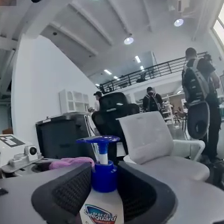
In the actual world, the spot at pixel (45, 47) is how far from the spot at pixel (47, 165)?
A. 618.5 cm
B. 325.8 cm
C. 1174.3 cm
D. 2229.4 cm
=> B.
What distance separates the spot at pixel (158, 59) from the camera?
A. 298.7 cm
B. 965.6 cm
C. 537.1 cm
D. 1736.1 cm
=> C.
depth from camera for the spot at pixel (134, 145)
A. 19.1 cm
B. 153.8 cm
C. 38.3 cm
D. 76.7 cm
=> D.
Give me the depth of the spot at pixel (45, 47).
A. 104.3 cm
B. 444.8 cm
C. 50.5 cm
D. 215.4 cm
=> D.
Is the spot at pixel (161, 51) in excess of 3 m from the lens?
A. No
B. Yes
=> B.
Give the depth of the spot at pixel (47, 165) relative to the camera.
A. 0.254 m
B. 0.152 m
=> B.
